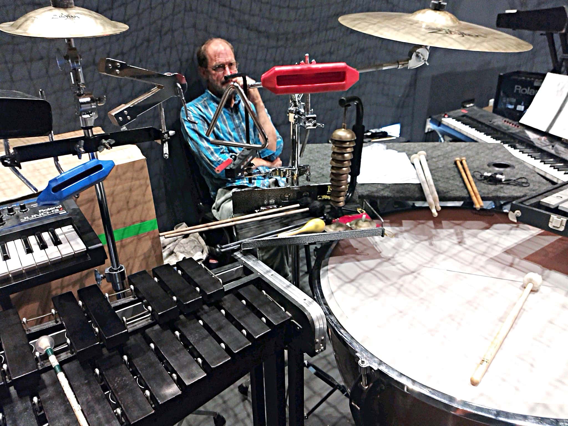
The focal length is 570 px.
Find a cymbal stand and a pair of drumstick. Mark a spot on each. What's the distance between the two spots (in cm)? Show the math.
Cymbal stand: pixel (88, 124), depth ≈ 144.6 cm
Pair of drumstick: pixel (426, 182), depth ≈ 195.5 cm
Difference in the image plane ≈ 99.5 cm
Depth difference = 195.5 - 144.6 = 50.9 cm
Distance = √(difference in the image plane² + depth difference²) = √(99.5² + 50.9²) = 111.8 cm
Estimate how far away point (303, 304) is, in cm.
142.0
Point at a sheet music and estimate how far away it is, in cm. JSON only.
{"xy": [385, 166], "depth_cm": 211.0}
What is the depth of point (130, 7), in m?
2.429
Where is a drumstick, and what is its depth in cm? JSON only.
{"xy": [237, 222], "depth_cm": 172.0}
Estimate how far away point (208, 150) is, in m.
2.515
